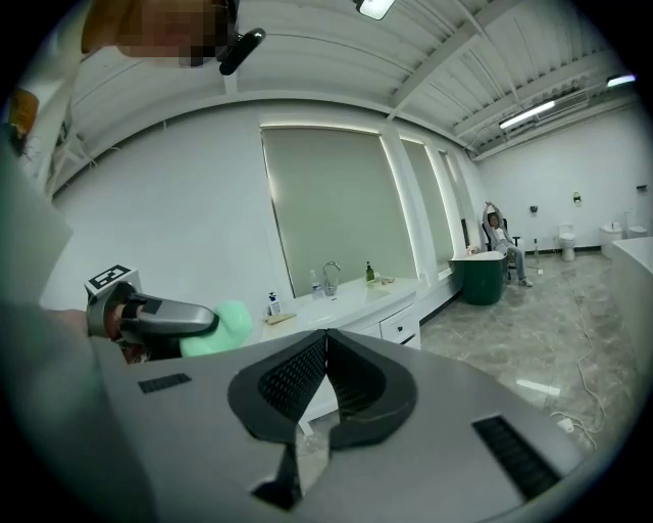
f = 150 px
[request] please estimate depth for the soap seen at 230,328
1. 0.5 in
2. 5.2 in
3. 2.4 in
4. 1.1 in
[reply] 2.
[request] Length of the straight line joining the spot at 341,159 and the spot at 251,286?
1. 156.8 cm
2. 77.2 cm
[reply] 1.
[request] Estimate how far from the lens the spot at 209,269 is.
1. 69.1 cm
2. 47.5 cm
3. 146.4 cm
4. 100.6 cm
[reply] 4.
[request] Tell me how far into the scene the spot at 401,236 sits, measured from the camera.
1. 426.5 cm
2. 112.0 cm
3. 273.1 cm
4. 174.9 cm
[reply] 4.
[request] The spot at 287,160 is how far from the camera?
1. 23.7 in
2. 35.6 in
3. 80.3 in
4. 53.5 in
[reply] 4.
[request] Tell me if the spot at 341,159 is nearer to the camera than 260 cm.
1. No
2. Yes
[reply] 2.
